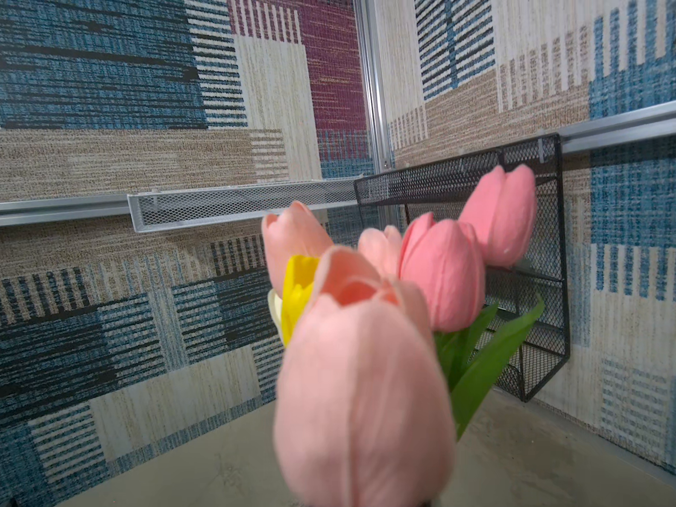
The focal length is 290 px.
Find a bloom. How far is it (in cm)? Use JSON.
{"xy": [294, 233], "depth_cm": 12.2}
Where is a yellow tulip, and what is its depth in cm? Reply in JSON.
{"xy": [299, 276], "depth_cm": 10.4}
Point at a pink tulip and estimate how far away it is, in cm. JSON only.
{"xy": [501, 203], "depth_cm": 12.3}
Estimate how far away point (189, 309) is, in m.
0.538
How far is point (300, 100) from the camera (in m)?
0.612
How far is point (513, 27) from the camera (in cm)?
41.0
